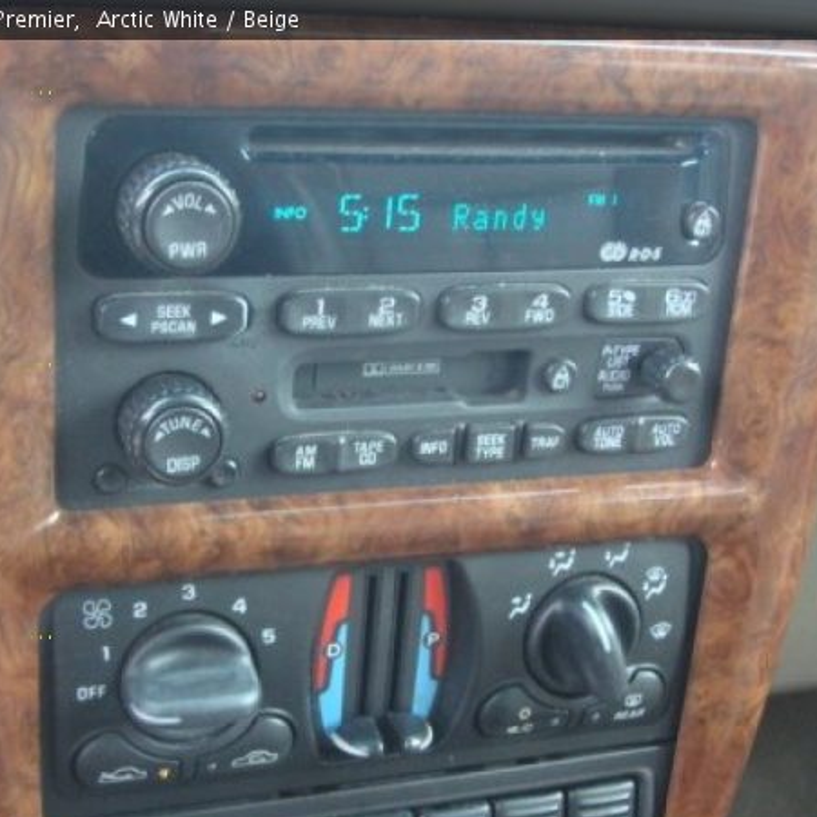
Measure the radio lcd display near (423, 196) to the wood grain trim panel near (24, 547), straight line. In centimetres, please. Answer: 14.8 centimetres
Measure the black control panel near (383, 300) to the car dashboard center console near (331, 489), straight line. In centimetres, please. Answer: 5.9 centimetres
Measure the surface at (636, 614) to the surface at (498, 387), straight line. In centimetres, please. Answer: 10.0 centimetres
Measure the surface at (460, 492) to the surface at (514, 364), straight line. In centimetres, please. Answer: 4.1 centimetres
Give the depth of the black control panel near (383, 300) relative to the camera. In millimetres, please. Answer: 664 millimetres
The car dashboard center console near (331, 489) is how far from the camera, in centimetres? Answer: 68.7 centimetres
